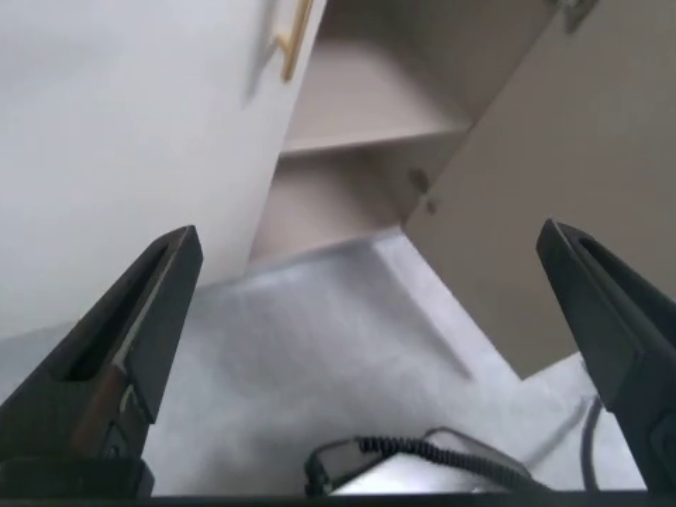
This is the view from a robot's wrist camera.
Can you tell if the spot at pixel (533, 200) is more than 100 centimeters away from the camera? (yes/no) no
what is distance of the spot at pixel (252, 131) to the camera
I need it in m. 0.505
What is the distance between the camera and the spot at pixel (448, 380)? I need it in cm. 96.5
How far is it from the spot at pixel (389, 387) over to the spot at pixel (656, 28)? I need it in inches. 27.7
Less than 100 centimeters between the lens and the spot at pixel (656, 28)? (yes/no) yes
